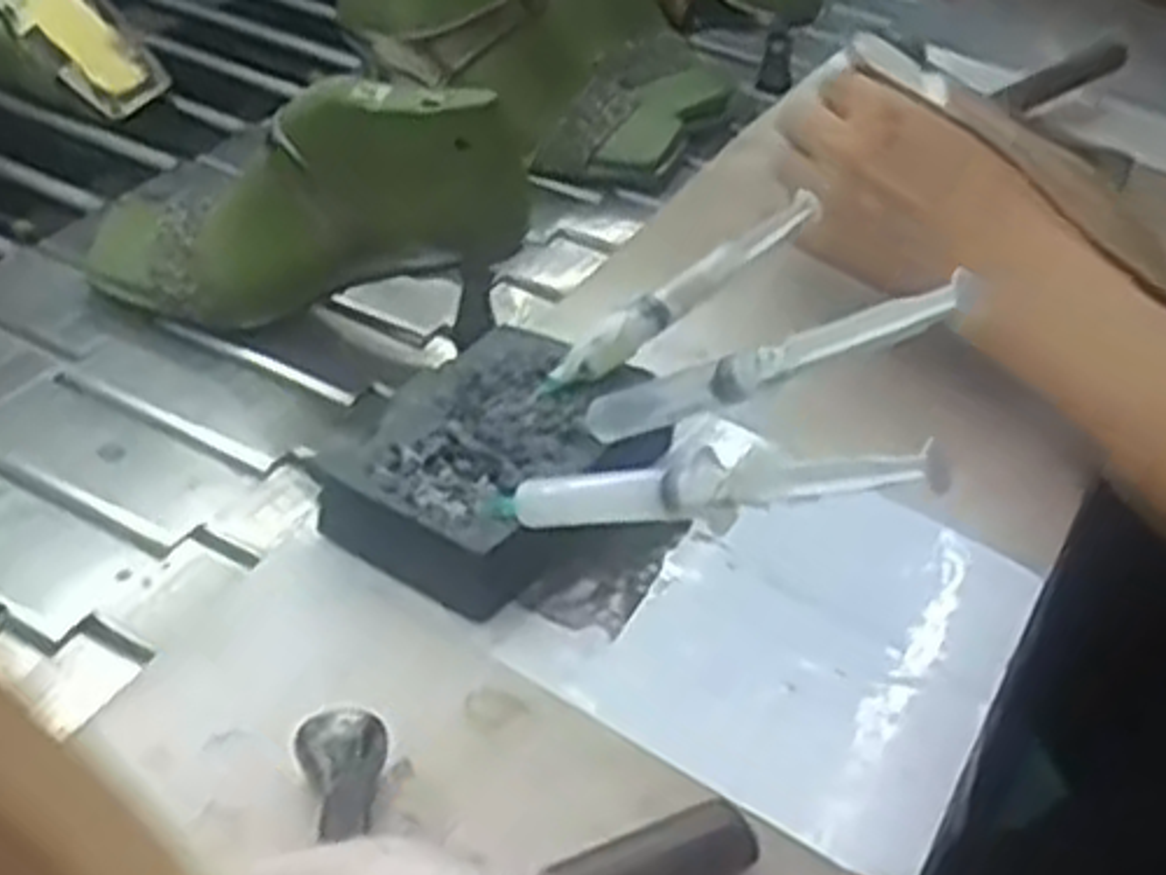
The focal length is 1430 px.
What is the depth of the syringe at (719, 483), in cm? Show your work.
Opposite edges: (490, 506), (945, 456)
Real size ≈ 14.4 cm
Apparent size = √((945 − 490)² + (506 − 456)²) = 458 px
Distance from the camera = focal length × real size ÷ apparent size = 1430 × 14.4 ÷ 458 = 45.0 cm
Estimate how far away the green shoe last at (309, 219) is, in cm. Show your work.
Opposite edges: (86, 257), (519, 143)
Real size ≈ 22.5 cm
Apparent size = √((519 − 86)² + (257 − 143)²) = 448 px
Distance from the camera = focal length × real size ÷ apparent size = 1430 × 22.5 ÷ 448 = 71.8 cm
